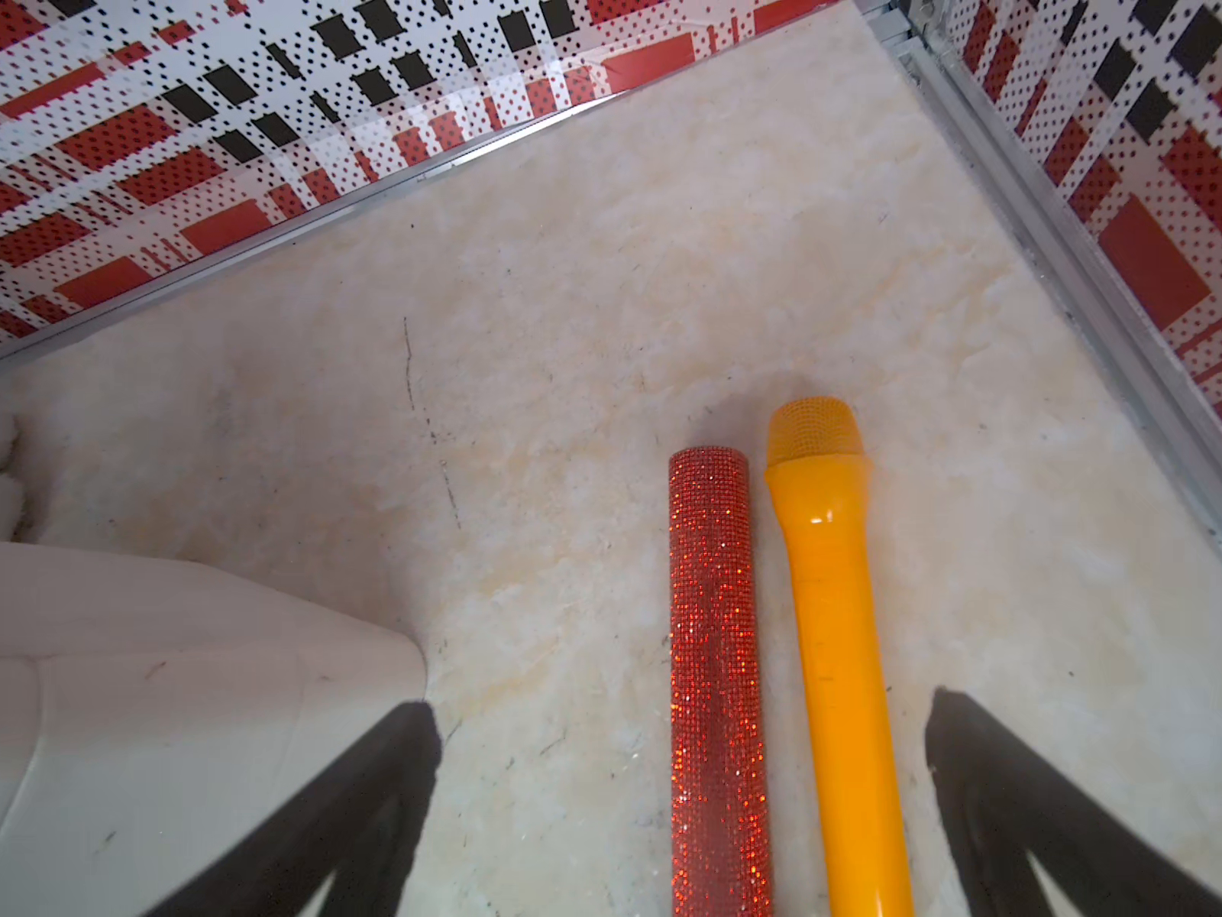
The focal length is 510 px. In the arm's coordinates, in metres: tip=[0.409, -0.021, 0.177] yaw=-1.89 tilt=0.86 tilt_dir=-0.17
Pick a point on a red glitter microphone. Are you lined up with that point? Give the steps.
Red glitter microphone: at (719, 778)
Going straight down, the gripper lands at: (730, 706)
Gap right in the image ~ -0.005 m
Gap up in the image ~ -0.024 m
Image right, in the arm's axes = (cos(yaw), sin(yaw)) = (cos(-1.89), sin(-1.89)) = (-0.314, -0.949)
Image up, in the arm's axes = (-sin(yaw), cos(yaw)) = (0.949, -0.314)
Move = gap right * image right + gap up * image up = -0.005 * (-0.314, -0.949) + (-0.024) * (0.949, -0.314) = (-0.021, 0.012) m
Target = tip + move = (0.409, -0.021) + (-0.021, 0.012) = (0.388, -0.009) m
Length of the move = sqrt((-0.021)**2 + 0.012**2) = 0.024 m
Lined up (within 0.02 m)? 0.024 >= 0.02, so no
